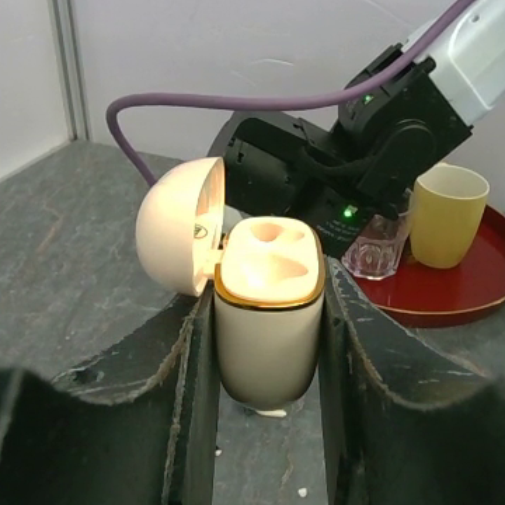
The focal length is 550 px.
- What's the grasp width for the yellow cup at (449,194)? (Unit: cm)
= 7.4
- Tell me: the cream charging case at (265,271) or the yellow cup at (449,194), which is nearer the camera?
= cream charging case
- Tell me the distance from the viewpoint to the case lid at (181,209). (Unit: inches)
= 4.2
